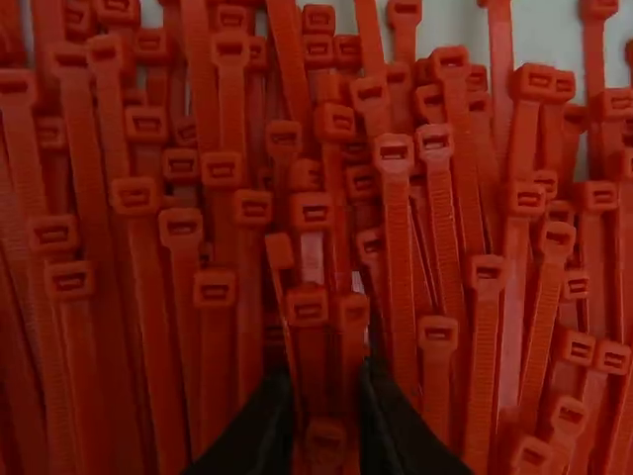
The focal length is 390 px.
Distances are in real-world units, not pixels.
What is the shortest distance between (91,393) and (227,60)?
0.083 m

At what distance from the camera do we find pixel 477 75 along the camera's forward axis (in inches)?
4.06

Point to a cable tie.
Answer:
[316, 366]

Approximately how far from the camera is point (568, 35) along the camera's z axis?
0.116m

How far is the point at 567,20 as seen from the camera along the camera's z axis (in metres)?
0.117

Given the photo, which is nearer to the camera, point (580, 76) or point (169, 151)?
point (169, 151)

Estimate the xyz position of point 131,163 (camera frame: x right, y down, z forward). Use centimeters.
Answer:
(-4.5, -1.8, 8.9)

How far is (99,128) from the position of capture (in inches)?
3.54

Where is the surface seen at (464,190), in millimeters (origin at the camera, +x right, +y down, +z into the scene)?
(35, -13, 97)

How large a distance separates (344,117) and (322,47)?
23 mm

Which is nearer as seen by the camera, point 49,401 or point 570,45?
point 49,401

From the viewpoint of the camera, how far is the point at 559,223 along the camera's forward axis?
0.323 ft

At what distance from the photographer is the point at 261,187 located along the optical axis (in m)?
0.094

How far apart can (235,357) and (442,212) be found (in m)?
0.060

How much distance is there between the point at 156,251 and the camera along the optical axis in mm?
86

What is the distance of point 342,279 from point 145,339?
46 mm

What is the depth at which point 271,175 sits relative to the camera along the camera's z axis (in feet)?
0.311
